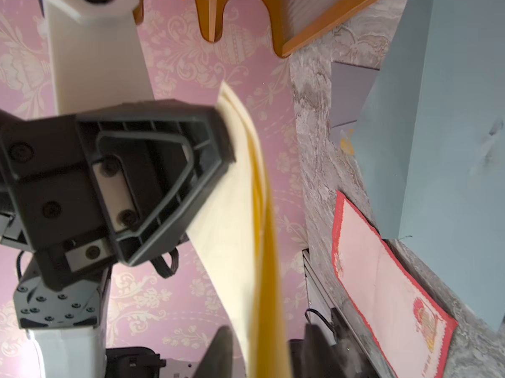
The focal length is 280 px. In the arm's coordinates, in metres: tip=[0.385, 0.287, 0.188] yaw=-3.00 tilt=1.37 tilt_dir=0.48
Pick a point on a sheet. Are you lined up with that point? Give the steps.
Sheet: at (246, 178)
Spot straight below the gripper: right of the image
Error right in the image ≈ -0.028 m
Error up in the image ≈ 0.046 m
Image right, in the arm's axes = (cos(yaw), sin(yaw)) = (cos(-3.00), sin(-3.00)) = (-0.990, -0.141)
Image up, in the arm's axes = (-sin(yaw), cos(yaw)) = (0.141, -0.990)
Move = error right × image right + error up × image up = -0.028 × (-0.990, -0.141) + 0.046 × (0.141, -0.990) = (0.034, -0.042) m
Target = tip + move = (0.385, 0.287) + (0.034, -0.042) = (0.419, 0.245) m
Distance to move = √(0.034² + (-0.042)²) = 0.054 m
Lined up (within 0.02 m)? 0.054 ≥ 0.02, so no
